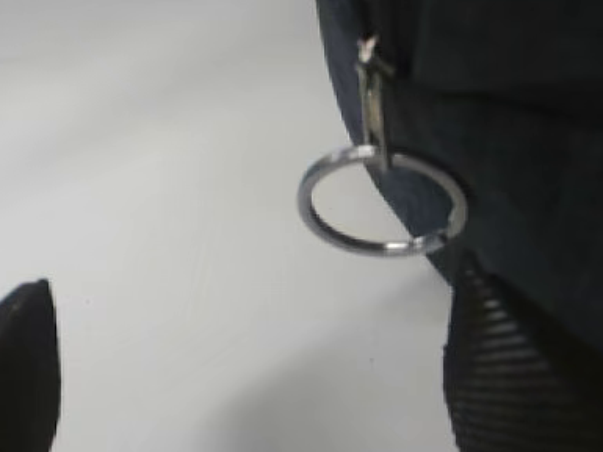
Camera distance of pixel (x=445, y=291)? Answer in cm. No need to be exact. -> approx. 20 cm
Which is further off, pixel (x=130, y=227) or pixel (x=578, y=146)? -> pixel (x=130, y=227)
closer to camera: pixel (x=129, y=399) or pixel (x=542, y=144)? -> pixel (x=542, y=144)
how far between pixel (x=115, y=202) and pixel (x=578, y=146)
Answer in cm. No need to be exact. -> approx. 16 cm
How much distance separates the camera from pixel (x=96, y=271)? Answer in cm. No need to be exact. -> approx. 22 cm
